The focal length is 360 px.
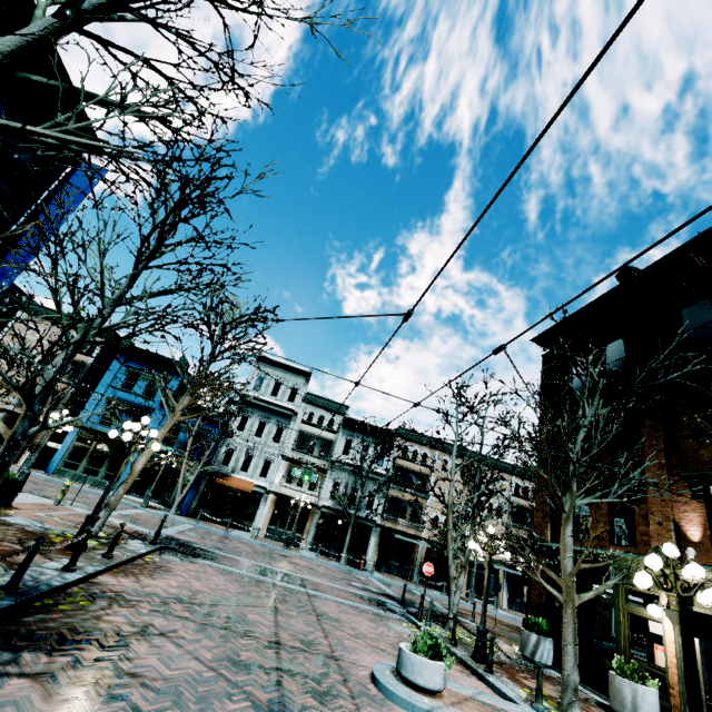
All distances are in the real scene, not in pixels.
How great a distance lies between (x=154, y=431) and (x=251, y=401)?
21.0 meters

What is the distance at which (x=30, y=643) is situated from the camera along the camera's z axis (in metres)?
4.88

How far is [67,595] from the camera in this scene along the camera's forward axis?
6.77m

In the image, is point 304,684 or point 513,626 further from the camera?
point 513,626

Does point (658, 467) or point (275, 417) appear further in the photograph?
point (275, 417)

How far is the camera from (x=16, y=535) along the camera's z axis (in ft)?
29.8

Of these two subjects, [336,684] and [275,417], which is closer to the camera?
[336,684]

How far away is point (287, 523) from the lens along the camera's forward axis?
28.5 metres

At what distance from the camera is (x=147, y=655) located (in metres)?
5.48

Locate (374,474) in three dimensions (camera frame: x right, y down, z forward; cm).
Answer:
(160, 1031, 3098)

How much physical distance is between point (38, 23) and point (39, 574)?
8.88 m

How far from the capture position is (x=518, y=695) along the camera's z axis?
8414 millimetres

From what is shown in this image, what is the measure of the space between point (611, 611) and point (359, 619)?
31664 millimetres

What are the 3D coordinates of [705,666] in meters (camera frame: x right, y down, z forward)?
(8.49, 7.55, 8.64)

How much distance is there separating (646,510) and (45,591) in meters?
15.4

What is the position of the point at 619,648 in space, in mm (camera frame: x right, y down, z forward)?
(7789, 8645, 10539)

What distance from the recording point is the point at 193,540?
1745 centimetres

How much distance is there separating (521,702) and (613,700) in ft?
11.5

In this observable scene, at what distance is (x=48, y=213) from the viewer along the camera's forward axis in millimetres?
8141

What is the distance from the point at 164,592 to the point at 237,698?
15.3 ft

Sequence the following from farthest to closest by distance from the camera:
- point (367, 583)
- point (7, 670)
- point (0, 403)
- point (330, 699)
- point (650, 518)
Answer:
point (0, 403) > point (367, 583) > point (650, 518) > point (330, 699) > point (7, 670)

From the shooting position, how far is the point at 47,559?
26.5 ft

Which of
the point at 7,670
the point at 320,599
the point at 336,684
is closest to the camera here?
the point at 7,670
